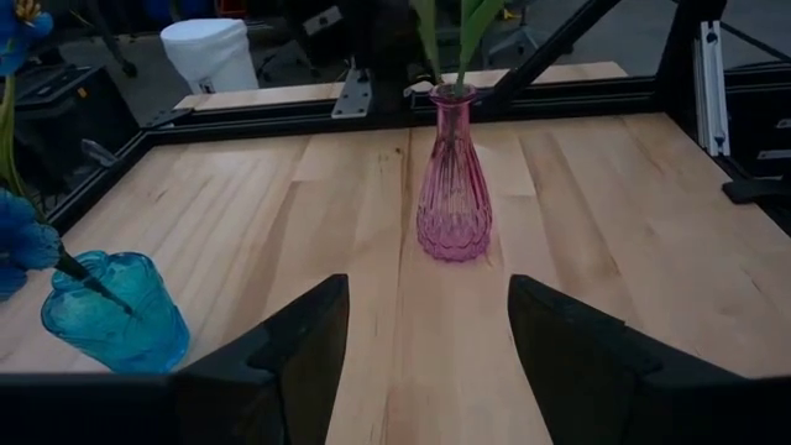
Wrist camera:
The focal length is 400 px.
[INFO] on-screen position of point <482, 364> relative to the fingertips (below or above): below
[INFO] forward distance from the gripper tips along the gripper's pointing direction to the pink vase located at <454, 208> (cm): 21.2
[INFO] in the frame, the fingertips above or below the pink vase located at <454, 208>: below
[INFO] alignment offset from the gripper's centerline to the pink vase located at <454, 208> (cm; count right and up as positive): 3.4, -4.1
